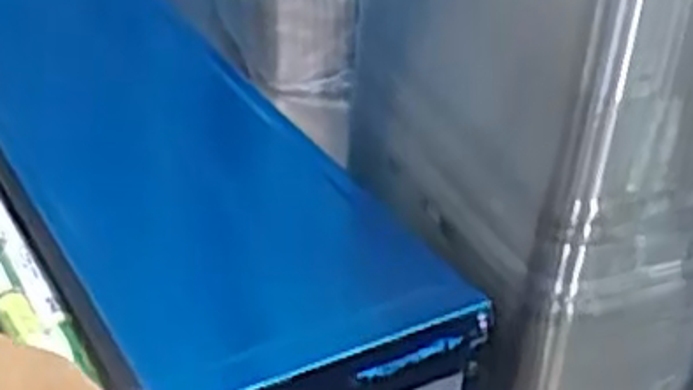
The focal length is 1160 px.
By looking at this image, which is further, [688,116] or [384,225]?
[384,225]

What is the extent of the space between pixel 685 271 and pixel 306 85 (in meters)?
0.52

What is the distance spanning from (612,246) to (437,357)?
10.4cm

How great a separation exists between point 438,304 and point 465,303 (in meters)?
0.01

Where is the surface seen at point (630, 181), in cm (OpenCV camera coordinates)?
(13.6, -0.7, 58.1)

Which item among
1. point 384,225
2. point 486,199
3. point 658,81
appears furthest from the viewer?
point 384,225

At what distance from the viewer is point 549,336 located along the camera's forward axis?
62.1cm

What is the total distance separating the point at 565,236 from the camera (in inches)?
23.21

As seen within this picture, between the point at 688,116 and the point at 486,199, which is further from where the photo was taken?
the point at 486,199

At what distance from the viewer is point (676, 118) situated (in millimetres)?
573

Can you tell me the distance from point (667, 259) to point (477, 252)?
95 mm

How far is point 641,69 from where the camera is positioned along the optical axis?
555 millimetres

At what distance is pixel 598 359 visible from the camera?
635 mm

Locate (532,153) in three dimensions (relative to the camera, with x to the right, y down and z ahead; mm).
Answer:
(93, -21, 604)

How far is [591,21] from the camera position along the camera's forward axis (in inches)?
22.17

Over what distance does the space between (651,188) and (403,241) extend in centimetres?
16.1

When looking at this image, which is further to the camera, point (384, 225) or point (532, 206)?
point (384, 225)

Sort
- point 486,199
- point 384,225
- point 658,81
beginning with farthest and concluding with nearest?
point 384,225, point 486,199, point 658,81

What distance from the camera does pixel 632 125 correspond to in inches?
22.40

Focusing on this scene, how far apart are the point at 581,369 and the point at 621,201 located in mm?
103

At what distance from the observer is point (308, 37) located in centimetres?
104.9

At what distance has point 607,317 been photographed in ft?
2.02

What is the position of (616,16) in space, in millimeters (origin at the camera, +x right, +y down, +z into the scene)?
(122, -82, 546)
